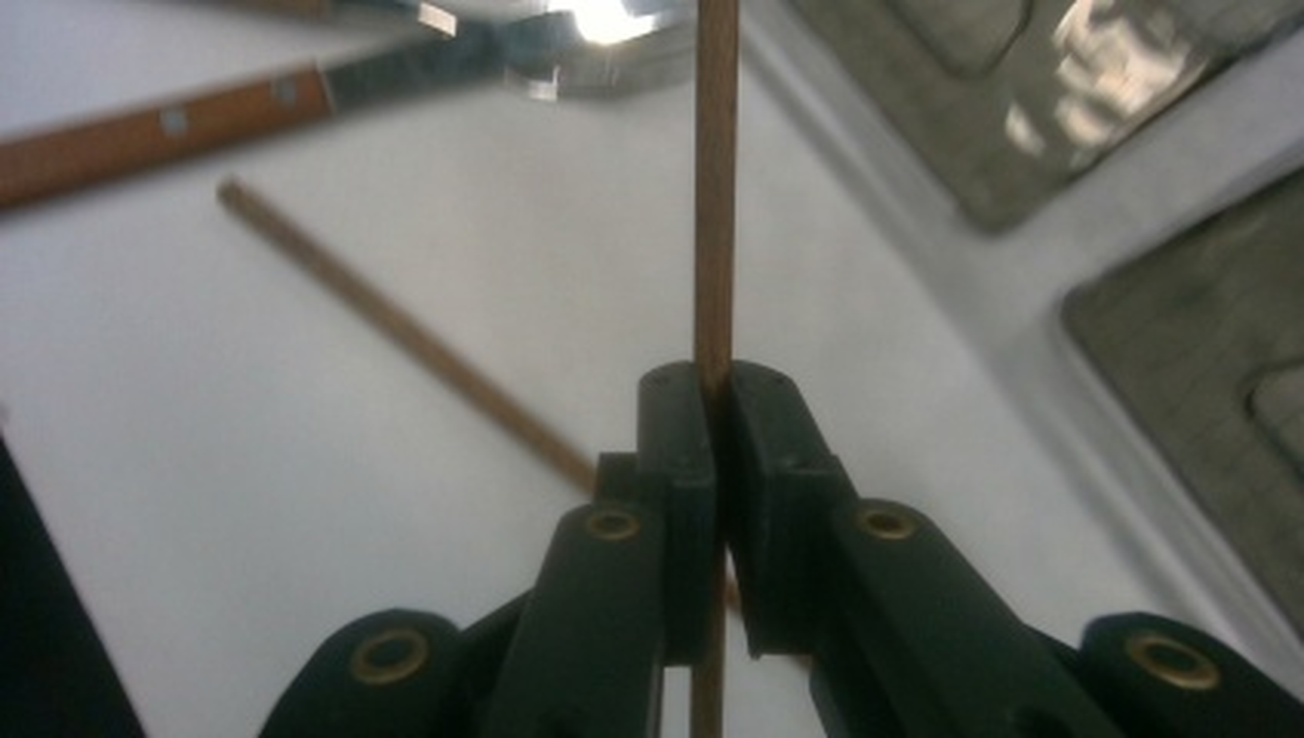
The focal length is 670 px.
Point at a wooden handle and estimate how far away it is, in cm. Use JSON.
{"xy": [56, 161], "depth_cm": 16.1}
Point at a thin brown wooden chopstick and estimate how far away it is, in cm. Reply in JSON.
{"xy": [429, 349], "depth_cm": 16.7}
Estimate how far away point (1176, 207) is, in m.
0.201
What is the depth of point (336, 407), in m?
0.162
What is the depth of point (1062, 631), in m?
0.164
